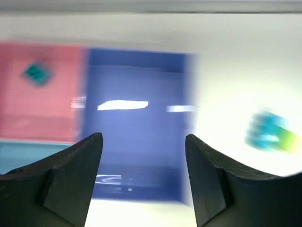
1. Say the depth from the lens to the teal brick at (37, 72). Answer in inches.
~13 inches
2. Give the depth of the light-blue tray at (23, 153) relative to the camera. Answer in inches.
~13 inches
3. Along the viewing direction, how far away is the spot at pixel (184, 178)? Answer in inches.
~13 inches
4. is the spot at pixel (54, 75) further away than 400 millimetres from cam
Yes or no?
no
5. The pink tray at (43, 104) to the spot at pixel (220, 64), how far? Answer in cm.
~34 centimetres
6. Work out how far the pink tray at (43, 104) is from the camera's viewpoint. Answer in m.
~0.34 metres
